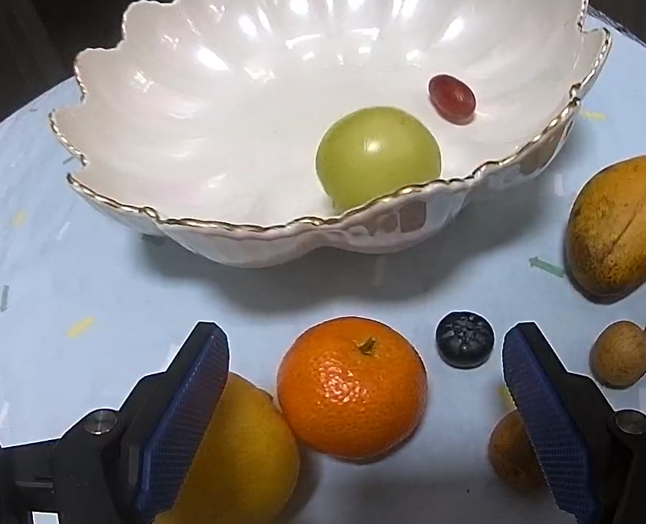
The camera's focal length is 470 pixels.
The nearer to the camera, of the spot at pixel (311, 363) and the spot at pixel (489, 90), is the spot at pixel (311, 363).
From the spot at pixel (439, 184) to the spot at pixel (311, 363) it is 6.4cm.
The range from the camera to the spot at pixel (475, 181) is 13.8cm.
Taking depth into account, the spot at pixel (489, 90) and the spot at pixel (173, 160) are 18.0cm apart.
